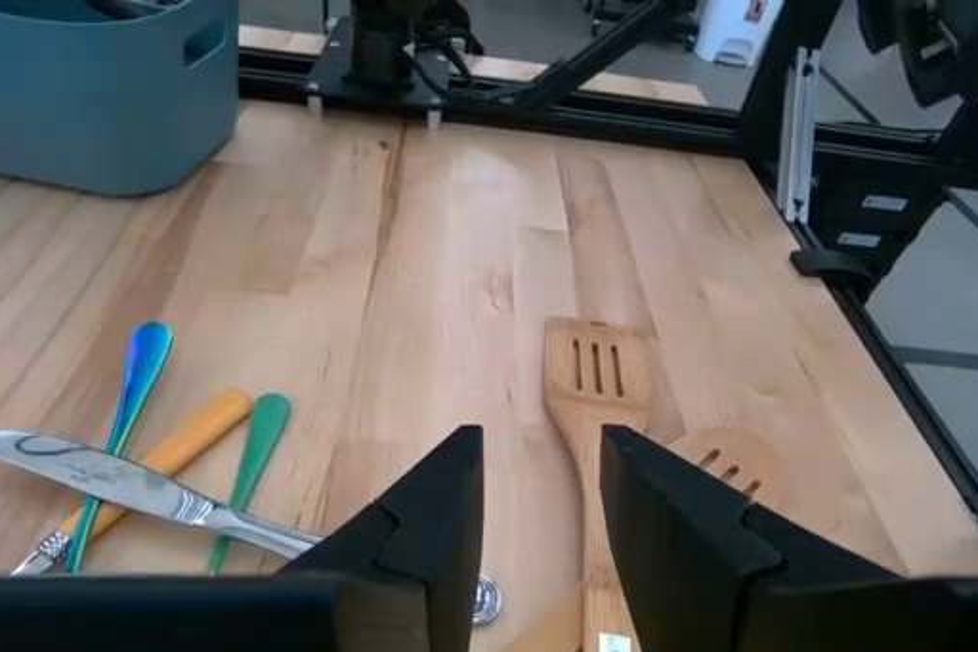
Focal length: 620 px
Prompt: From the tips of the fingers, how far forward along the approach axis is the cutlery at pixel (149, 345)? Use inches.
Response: 7.5 inches.

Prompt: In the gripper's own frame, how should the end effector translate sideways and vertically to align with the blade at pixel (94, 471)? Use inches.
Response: The sideways and vertical offset from the gripper's axis to the blade at pixel (94, 471) is 6.9 inches left and 3.2 inches down.

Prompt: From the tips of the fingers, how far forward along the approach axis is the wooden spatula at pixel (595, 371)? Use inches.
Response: 9.4 inches.

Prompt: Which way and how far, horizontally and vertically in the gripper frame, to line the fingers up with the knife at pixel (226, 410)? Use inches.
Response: The alignment correction needed for the knife at pixel (226, 410) in the end effector's frame is 5.4 inches left and 2.9 inches down.

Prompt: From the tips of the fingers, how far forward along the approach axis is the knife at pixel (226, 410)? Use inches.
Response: 6.9 inches.

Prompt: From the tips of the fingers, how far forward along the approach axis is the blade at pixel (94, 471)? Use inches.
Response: 5.0 inches.

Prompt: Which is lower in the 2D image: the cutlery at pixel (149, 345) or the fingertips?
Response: In the 2D image, the fingertips appear lower than the cutlery at pixel (149, 345).

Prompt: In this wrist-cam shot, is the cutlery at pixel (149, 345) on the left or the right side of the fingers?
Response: The answer is left.

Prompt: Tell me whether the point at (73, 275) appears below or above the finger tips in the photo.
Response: The point at (73, 275) appears above the finger tips in the photo.

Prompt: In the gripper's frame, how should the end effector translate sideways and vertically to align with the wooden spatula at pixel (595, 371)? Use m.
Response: You'd move 0.051 meters right and 0.080 meters down.

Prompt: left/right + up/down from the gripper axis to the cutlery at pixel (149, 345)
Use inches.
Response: The gripper should go 7.0 inches left and 1.8 inches down.

